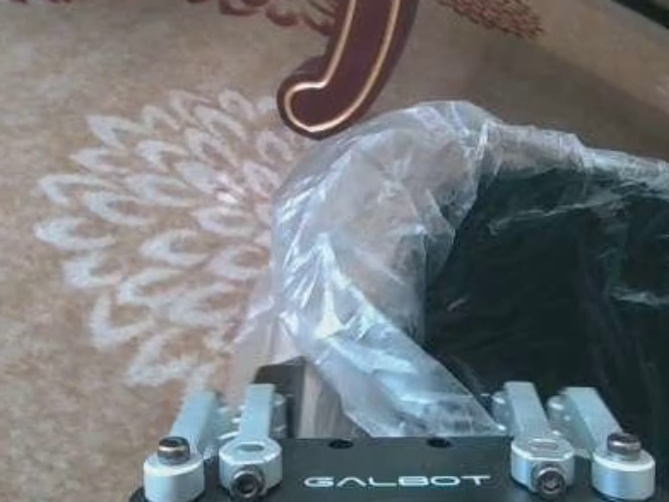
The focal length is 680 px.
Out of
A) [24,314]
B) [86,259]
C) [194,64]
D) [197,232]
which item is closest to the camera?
[24,314]

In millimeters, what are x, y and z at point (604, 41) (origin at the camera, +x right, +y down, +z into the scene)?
(554, -429, 1358)

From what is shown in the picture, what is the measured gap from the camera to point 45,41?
65.0cm

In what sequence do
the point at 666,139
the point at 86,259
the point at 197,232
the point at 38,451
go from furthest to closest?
the point at 666,139 > the point at 197,232 > the point at 86,259 > the point at 38,451

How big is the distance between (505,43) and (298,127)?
589 millimetres

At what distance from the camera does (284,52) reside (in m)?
0.814

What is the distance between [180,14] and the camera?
784 mm

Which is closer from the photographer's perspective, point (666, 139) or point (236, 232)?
point (236, 232)

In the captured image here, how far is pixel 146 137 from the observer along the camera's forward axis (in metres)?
0.605

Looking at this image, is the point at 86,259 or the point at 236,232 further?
the point at 236,232

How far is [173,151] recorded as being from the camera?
60.5cm

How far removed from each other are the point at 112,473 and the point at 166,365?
0.081 metres

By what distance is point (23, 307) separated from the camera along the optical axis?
0.438m

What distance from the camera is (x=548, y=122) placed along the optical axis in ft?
3.155

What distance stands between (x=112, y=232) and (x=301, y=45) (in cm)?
43.2

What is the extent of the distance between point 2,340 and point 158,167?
214mm

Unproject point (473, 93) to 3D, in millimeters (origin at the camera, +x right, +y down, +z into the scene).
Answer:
(193, -220, 931)

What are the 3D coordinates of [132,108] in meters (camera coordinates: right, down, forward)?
(-0.189, -0.133, 0.627)

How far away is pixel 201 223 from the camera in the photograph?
0.554 m

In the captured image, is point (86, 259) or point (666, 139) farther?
point (666, 139)

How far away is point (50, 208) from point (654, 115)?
3.367 feet

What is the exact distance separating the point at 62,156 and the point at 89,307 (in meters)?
0.157

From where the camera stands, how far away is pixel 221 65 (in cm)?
73.8
